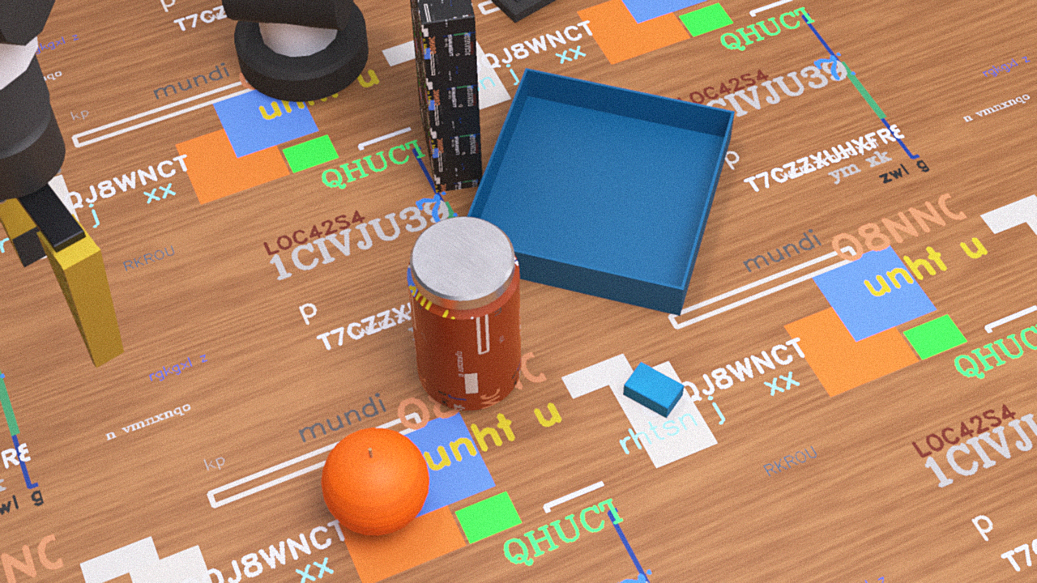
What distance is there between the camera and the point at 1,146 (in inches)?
30.59

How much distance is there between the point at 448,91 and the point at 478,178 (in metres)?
0.111

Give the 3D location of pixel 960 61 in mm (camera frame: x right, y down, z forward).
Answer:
(388, -202, 1423)

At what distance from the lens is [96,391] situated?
1.236 meters

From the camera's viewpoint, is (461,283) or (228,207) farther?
(228,207)

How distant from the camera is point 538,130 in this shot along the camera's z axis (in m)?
1.379

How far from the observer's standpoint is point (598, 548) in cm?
115.4

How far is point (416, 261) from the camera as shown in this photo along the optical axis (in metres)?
1.121

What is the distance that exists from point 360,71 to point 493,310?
0.381 m

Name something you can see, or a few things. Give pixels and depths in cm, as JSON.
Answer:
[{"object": "box", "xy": [449, 90], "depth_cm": 124.6}, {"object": "jar", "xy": [465, 312], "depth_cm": 111.6}]

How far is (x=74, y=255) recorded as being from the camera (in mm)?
802

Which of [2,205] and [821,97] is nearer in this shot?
[2,205]

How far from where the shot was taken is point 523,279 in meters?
1.292

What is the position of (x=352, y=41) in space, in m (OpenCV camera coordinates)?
(-0.144, -0.215, 1.398)

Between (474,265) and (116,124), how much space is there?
0.436 meters

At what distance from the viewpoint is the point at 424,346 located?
1168 millimetres

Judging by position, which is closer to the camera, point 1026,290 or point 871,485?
point 871,485

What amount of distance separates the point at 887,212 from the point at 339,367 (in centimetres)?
46.4
